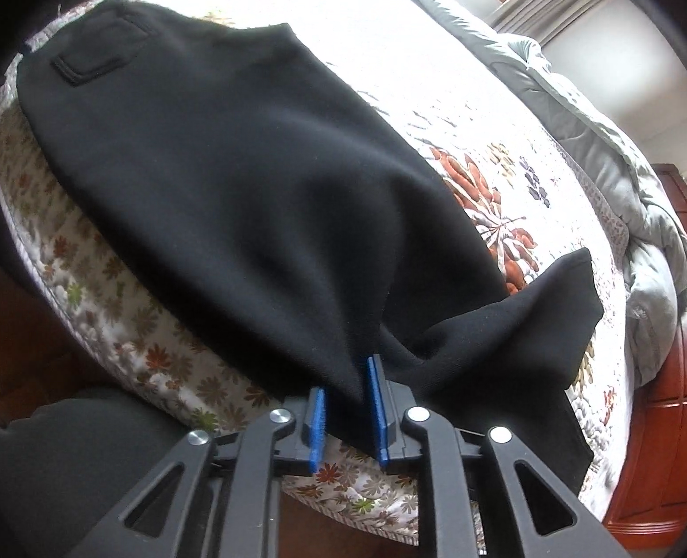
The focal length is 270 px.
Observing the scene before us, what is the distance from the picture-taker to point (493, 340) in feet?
0.396

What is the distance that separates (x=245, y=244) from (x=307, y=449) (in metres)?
0.085

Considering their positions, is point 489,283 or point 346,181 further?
point 489,283

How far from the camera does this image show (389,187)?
140 millimetres

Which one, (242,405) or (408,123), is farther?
(408,123)

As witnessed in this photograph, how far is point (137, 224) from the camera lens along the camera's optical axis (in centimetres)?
9.7

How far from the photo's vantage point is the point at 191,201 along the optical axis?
0.366ft

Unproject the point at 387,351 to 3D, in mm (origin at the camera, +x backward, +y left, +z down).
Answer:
(-123, -21, 33)

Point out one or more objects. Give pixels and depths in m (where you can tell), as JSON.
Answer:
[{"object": "rumpled grey comforter", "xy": [631, 192]}, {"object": "black pants", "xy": [241, 187], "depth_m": 0.120}, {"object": "patch pocket", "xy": [100, 50]}]

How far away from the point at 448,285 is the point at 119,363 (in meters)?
0.180

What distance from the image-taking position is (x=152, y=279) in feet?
0.330

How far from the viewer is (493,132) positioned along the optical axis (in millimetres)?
296

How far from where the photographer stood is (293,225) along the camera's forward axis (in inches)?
4.73

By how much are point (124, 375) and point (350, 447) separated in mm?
120

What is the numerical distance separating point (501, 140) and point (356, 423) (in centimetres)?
38.6

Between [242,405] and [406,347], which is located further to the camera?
[406,347]

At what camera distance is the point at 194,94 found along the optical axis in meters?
0.130

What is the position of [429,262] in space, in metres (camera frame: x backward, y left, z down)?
(-0.146, -0.048, -0.010)
